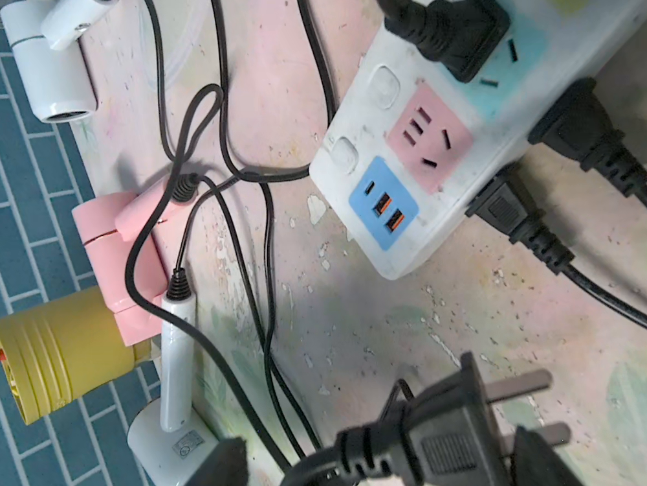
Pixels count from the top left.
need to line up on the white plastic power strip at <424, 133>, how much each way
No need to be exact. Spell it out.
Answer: right by one inch, then up by one inch
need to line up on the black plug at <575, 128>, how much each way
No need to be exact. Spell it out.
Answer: right by three inches, then up by two inches
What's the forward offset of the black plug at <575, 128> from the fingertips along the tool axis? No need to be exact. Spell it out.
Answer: four inches
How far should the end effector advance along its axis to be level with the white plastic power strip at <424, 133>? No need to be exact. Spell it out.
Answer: five inches
